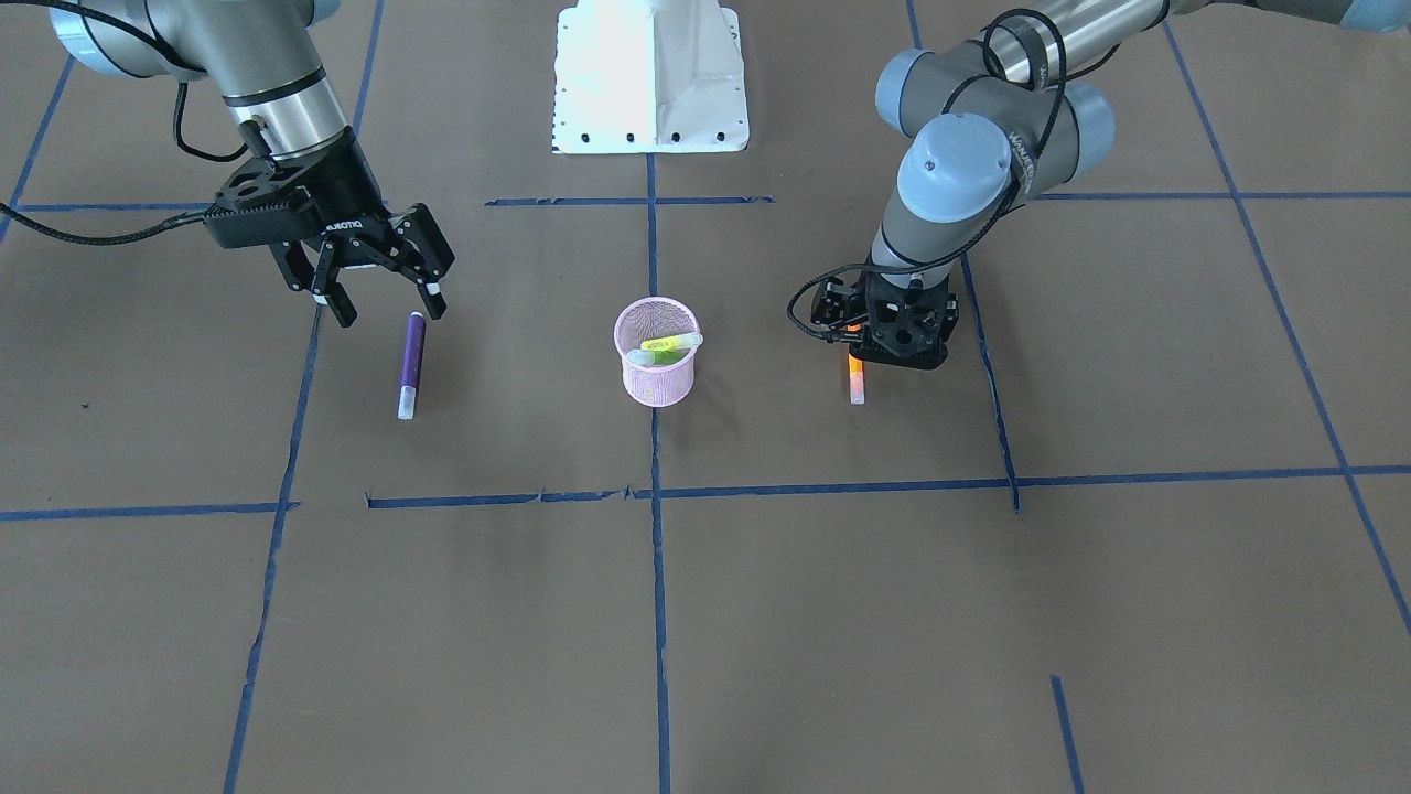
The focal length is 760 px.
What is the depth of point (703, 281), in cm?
95.2
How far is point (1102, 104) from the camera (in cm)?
61.9
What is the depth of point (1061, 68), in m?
0.73
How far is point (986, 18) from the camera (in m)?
1.16
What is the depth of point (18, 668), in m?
0.73
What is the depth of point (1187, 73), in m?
1.13
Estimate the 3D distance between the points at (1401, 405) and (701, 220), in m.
0.89
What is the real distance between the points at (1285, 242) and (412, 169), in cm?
116.5
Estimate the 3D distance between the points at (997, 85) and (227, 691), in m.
0.91
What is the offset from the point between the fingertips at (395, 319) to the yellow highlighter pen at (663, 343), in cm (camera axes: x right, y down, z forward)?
24.2, 1.2, 13.1
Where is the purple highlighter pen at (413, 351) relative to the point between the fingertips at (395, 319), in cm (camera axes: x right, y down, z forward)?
-4.9, 1.8, 17.1
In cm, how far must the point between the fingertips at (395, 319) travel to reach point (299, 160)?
17.5
